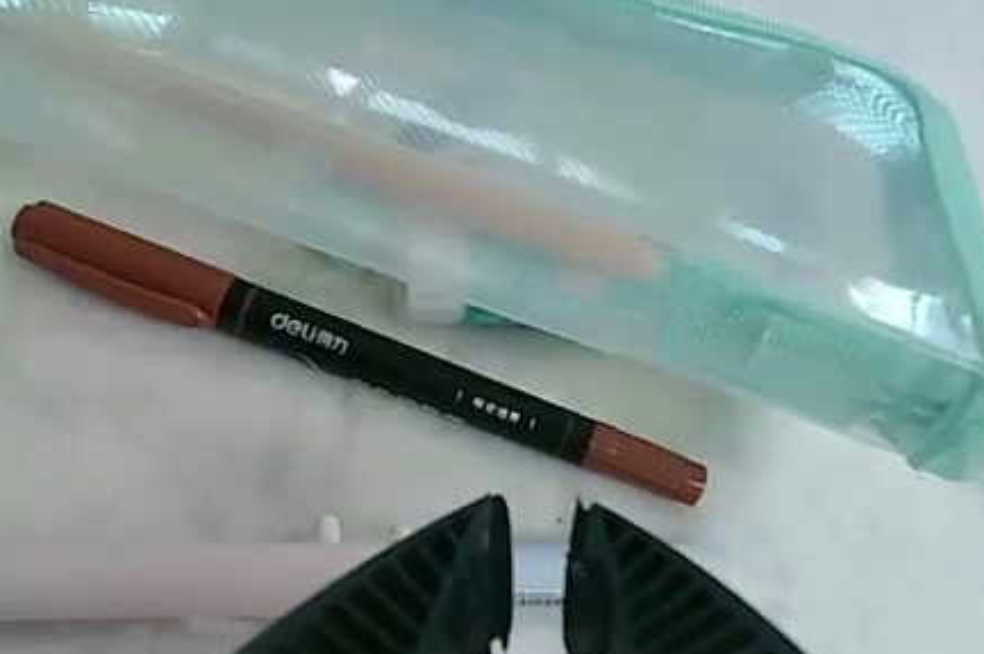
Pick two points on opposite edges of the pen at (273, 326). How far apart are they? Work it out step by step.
Real size ~ 14.1 cm
Edges: (14, 225), (700, 494)
Apparent size = sqrt((700 - 14)**2 + (494 - 225)**2) = 737 px
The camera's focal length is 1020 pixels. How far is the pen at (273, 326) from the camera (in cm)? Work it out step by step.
Depth = focal length * real size / apparent size = 1020 * 14.1 / 737 = 19.5 cm
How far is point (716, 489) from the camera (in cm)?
22.5
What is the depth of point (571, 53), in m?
0.271
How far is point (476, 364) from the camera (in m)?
0.222
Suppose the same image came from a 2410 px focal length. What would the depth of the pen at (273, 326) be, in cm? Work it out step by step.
Depth = focal length * real size / apparent size = 2410 * 14.1 / 737 = 46.1 cm
